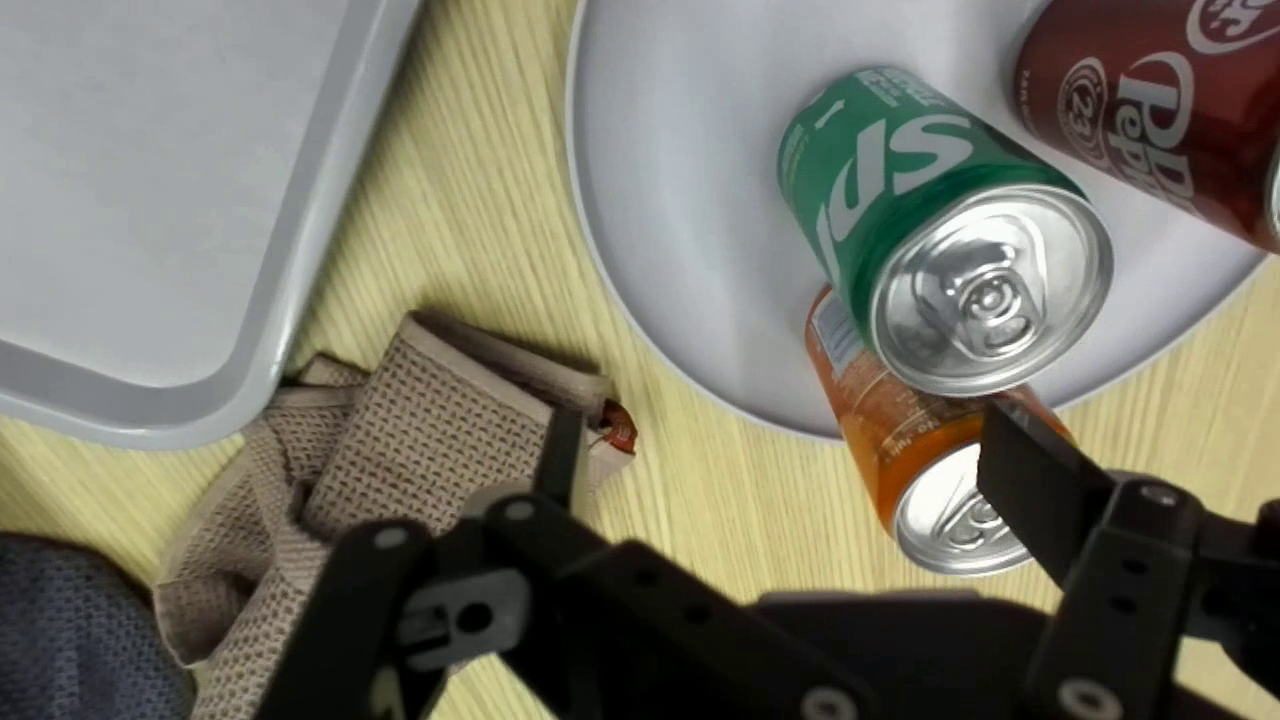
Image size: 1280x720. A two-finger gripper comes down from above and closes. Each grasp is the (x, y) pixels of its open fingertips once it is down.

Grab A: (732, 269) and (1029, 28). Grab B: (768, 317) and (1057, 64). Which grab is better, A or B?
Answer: B

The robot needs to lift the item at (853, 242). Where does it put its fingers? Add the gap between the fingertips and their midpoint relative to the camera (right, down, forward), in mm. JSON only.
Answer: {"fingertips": [[821, 338], [1071, 127]], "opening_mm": 78, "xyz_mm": [74, -28, 187]}

